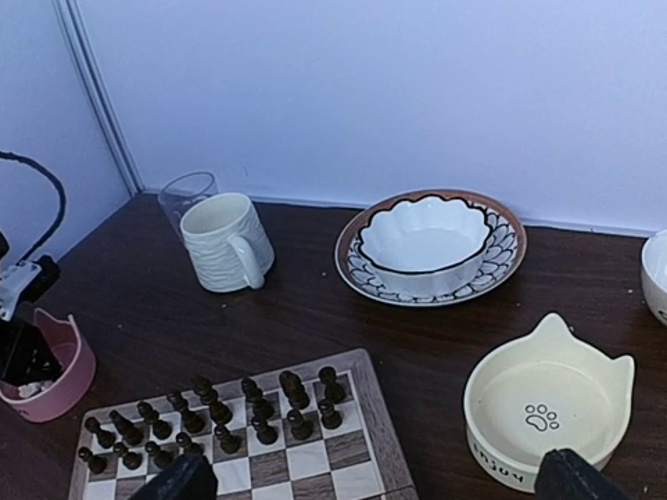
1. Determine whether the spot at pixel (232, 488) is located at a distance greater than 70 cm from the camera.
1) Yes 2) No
2) No
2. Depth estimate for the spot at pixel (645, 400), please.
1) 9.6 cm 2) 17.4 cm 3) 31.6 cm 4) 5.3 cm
3) 31.6 cm
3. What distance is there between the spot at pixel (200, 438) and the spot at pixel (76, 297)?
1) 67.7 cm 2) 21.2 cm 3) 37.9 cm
3) 37.9 cm
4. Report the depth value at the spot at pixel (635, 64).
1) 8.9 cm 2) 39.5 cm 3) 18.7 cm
2) 39.5 cm
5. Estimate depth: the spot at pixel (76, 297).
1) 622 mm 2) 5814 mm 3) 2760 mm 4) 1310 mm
1) 622 mm
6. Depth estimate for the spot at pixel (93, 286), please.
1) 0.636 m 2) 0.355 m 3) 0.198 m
1) 0.636 m
